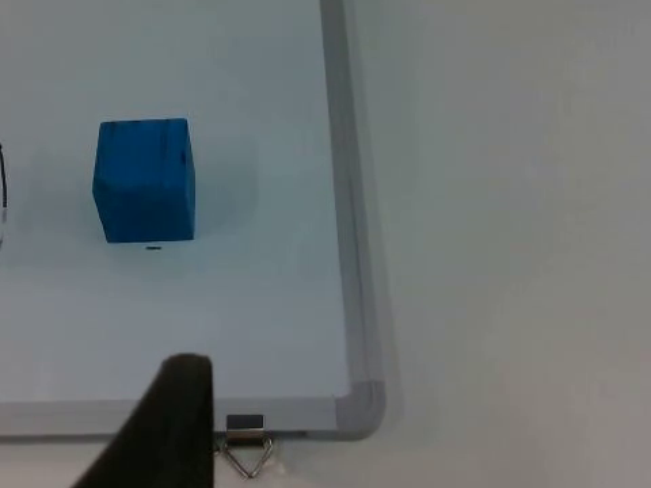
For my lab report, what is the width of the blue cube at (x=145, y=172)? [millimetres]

Around 51mm, I'd say.

